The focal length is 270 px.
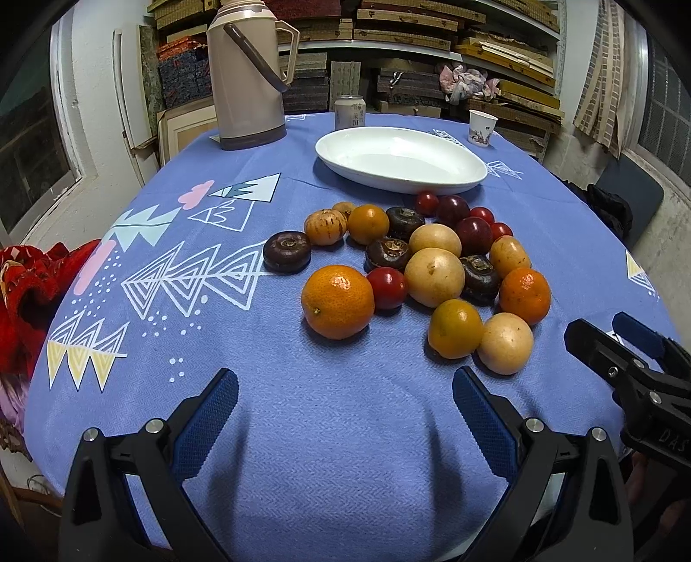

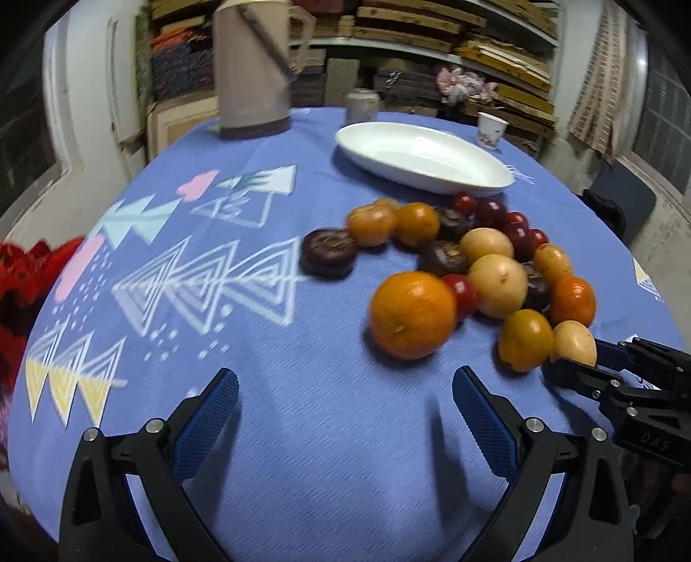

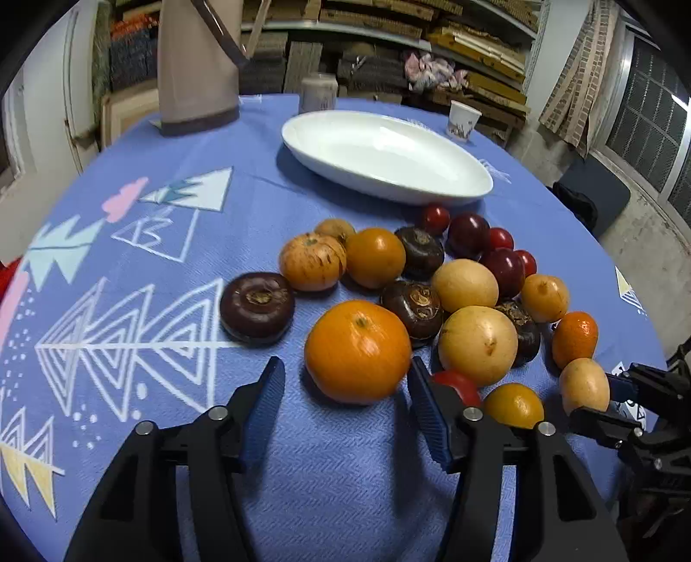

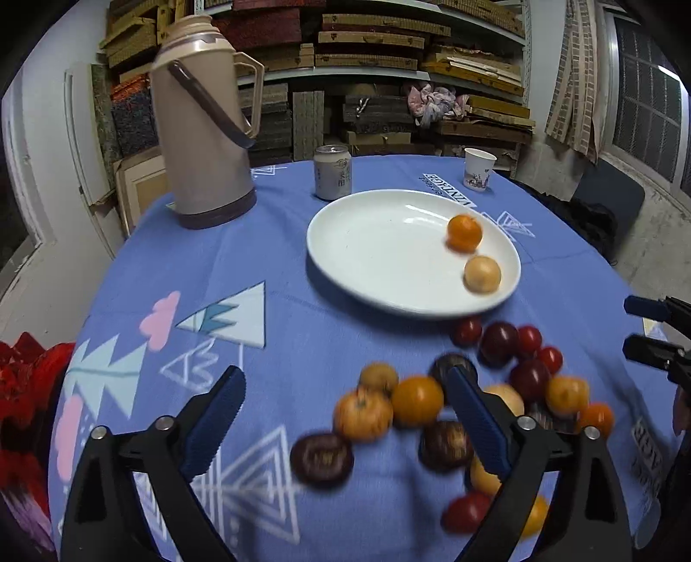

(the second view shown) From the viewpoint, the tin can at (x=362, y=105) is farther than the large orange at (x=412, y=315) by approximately 29.1 cm.
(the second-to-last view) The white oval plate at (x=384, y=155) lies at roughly 31.4 cm from the camera.
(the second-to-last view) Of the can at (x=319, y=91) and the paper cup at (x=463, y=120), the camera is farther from the paper cup.
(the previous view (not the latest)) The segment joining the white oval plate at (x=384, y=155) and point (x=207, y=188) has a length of 22.3 cm.
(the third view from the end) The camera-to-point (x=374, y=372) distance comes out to 14.2 cm.
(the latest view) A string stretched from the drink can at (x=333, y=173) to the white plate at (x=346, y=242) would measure 15.4 cm.
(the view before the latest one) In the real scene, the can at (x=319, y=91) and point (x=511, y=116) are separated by 154.7 cm, point to point.
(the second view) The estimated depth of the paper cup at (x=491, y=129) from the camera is 46.7 cm.
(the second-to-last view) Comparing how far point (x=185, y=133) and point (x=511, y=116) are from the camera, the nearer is point (x=185, y=133).
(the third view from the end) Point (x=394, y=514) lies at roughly 9.0 cm from the camera.
